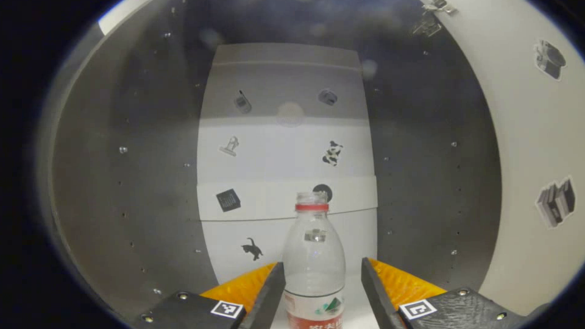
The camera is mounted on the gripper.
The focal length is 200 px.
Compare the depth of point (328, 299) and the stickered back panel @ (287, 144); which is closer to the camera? point (328, 299)
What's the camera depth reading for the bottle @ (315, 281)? 5.1 inches
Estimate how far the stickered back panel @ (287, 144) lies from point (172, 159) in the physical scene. 8.6 inches
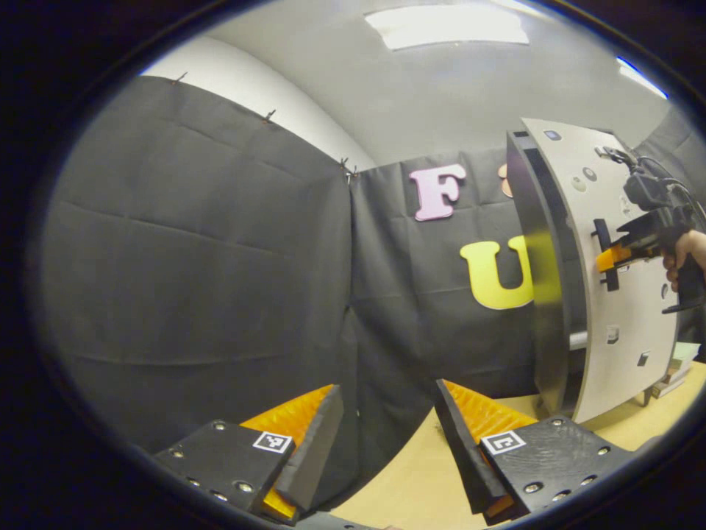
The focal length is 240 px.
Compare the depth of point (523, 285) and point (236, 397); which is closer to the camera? point (236, 397)
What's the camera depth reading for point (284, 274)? 33.2 inches
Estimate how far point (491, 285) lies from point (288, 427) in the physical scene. 36.2 inches
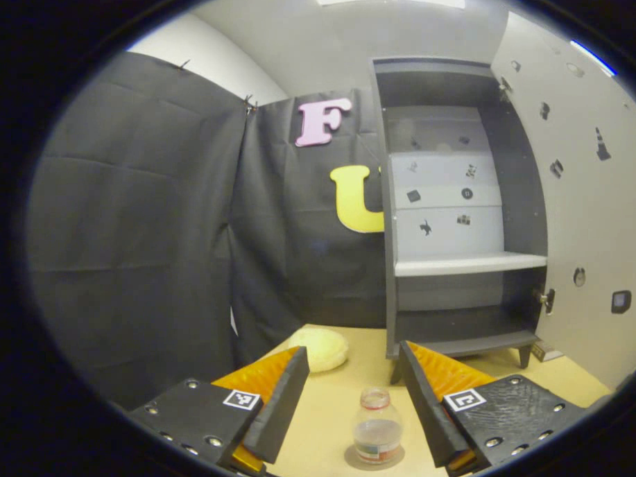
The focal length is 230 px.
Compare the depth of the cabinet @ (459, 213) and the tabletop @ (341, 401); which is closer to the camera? the tabletop
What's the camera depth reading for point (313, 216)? 36.8 inches
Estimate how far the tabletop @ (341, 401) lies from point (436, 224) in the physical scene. 25.7 inches
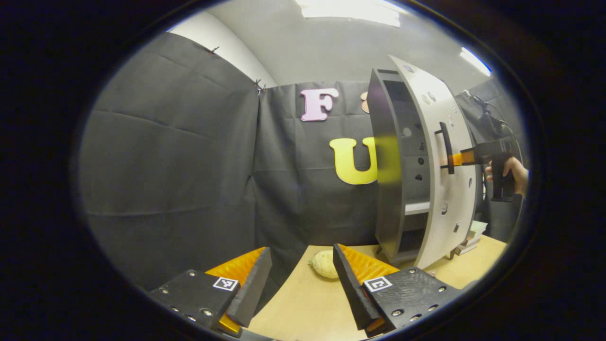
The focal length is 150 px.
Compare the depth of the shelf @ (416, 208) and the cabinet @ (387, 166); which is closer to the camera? the shelf
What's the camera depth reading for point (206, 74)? 21.6 inches
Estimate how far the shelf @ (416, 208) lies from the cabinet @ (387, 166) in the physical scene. 9.2 inches
